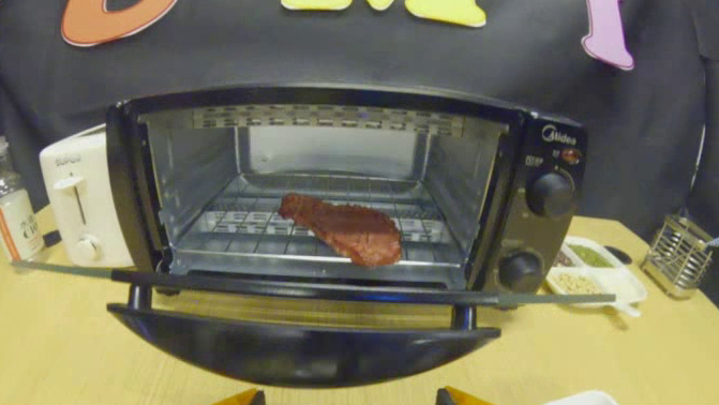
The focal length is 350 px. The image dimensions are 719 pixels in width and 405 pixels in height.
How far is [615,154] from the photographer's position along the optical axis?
0.617 metres

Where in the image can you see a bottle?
[9,204]

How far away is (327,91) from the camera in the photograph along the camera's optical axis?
0.670ft

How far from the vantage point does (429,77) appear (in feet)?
1.791

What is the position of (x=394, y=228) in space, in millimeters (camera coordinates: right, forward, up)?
(28, 275, -24)

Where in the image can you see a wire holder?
[676,254]

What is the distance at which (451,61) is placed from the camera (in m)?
0.539

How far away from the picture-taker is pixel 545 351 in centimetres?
23.7

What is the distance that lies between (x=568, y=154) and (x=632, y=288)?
26.7 cm

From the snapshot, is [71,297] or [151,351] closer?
[151,351]

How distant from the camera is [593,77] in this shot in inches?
21.72

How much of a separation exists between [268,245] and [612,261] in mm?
425

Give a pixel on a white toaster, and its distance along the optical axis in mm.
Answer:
[80,198], 257 mm

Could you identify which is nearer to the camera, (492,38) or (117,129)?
(117,129)

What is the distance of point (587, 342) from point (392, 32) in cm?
57.0

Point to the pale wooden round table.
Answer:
[14, 375]

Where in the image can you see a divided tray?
[595, 273]

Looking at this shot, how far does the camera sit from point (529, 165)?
21.1 cm

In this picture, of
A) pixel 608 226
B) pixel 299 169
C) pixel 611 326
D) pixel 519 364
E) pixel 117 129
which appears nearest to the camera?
pixel 117 129

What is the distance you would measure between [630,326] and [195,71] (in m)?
0.733

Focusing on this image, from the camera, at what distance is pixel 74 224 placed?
0.875 ft

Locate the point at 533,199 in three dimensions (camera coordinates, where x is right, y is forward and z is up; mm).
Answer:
(118, 215, 6)

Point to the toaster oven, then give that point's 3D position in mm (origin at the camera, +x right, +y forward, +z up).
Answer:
[346,193], at (-15, 412, 13)
